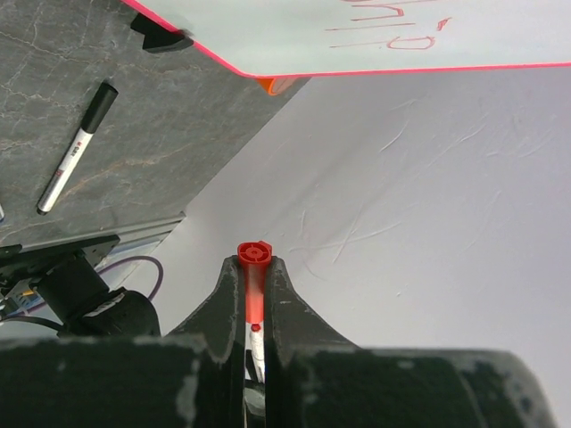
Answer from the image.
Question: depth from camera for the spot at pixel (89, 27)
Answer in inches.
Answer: around 8.6 inches

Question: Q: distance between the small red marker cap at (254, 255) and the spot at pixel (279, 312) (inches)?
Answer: around 1.5 inches

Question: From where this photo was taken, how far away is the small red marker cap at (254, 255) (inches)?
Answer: around 5.0 inches

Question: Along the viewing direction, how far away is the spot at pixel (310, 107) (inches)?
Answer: around 26.5 inches

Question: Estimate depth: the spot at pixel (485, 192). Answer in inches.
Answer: around 25.0 inches

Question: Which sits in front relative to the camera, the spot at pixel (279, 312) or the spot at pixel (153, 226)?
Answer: the spot at pixel (279, 312)

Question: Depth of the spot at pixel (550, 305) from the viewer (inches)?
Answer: around 24.6 inches

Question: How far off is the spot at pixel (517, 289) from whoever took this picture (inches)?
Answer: around 25.0 inches

